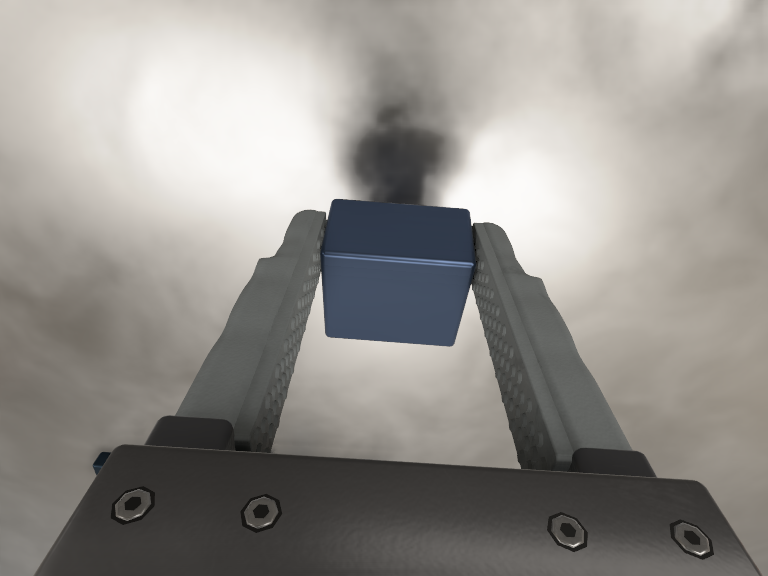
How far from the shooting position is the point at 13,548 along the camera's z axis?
0.38 m

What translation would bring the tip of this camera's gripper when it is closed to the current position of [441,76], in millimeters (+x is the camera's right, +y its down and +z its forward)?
(18, -66, 16)

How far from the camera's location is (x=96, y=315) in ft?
0.82

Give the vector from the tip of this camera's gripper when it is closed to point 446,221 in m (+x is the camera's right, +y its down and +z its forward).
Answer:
(0.016, -0.005, -0.009)

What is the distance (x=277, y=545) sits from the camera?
5.2cm

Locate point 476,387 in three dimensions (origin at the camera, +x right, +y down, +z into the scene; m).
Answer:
(0.054, 0.058, 0.270)

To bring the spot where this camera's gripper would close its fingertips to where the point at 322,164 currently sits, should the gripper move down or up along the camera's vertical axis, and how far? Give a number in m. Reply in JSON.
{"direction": "up", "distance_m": 0.036}

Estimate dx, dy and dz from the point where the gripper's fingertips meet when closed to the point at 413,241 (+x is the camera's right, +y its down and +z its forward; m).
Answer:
(0.005, 0.003, -0.017)

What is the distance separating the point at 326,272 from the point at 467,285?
0.152ft

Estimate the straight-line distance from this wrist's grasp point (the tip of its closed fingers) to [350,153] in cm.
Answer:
5.5

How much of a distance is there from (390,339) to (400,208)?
49 millimetres

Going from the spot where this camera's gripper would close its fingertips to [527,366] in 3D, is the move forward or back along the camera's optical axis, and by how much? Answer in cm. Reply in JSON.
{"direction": "back", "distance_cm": 6.9}

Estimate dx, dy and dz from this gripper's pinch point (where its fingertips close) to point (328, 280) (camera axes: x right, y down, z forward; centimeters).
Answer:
(-2.3, 1.6, -1.4)

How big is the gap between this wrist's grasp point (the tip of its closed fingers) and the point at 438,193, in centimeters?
5.2

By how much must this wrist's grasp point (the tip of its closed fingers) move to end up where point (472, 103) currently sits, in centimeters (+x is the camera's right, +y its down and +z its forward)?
(3.1, -5.7, 2.1)

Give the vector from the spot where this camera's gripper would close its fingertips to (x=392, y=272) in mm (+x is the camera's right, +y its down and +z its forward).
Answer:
(-2, 13, -18)

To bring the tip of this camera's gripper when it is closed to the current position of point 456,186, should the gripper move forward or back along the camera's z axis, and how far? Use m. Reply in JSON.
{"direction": "forward", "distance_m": 0.039}

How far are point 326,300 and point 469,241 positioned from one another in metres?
0.05

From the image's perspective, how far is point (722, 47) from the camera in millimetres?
175

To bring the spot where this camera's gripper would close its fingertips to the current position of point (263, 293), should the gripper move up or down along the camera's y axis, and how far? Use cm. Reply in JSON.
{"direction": "down", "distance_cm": 2.0}
